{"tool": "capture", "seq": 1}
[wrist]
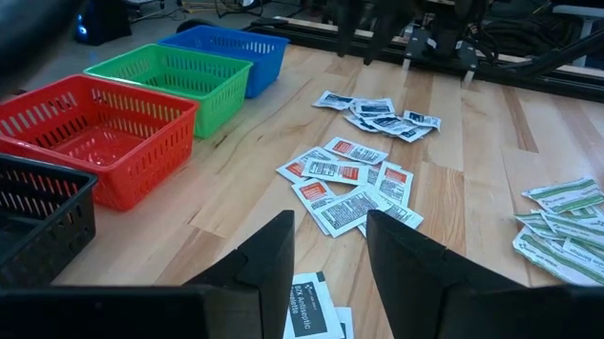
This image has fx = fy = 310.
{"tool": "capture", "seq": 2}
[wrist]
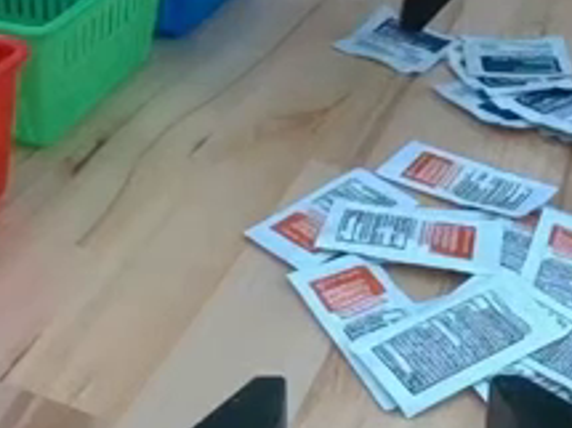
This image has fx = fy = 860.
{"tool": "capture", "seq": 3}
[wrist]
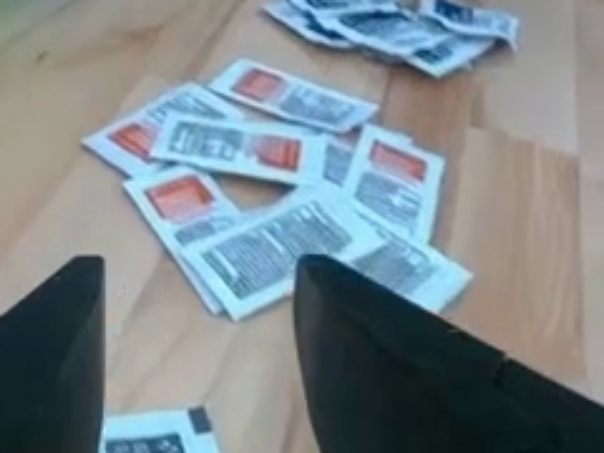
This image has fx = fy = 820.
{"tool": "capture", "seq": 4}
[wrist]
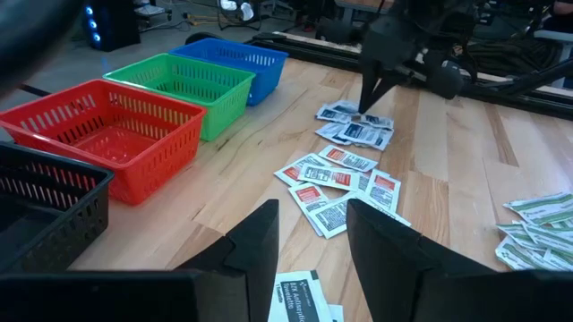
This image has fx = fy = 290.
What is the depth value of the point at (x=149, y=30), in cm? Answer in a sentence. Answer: It's 373.1 cm away.
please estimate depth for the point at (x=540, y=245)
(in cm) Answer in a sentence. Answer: It's about 25.2 cm away.
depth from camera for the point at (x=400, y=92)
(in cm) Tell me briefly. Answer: Looks like 52.5 cm.
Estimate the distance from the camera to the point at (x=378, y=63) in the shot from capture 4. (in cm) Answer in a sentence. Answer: The depth is 38.1 cm.
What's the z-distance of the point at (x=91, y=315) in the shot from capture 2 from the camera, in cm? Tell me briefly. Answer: Close to 27.1 cm.
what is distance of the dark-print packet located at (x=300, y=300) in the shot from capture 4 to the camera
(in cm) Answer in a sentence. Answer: I'd estimate 20.0 cm.
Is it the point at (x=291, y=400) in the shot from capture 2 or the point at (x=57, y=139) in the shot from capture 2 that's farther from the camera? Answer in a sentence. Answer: The farther one is the point at (x=57, y=139) in the shot from capture 2.
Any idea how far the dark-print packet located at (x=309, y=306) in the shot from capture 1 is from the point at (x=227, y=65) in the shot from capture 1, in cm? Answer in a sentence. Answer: That's roughly 30.5 cm.
